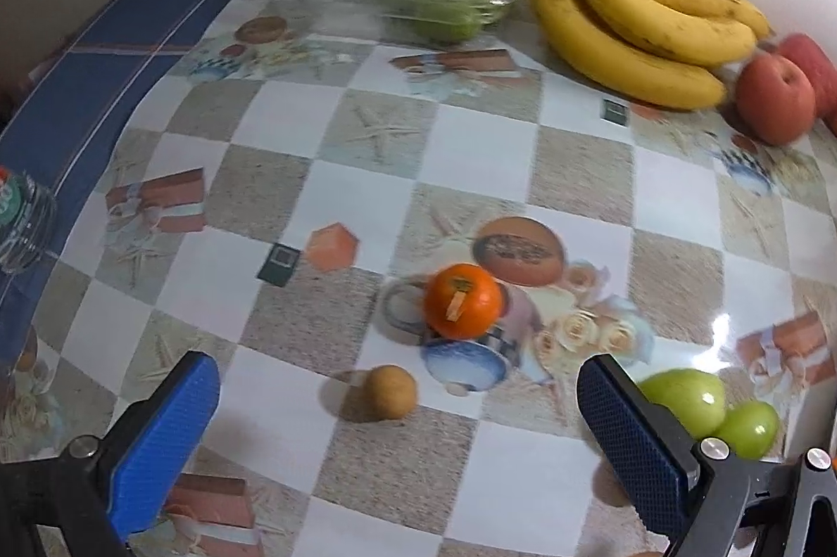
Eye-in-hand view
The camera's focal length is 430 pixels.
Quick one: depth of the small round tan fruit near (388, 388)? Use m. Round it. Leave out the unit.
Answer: 0.18
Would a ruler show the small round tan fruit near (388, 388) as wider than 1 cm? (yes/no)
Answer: Yes
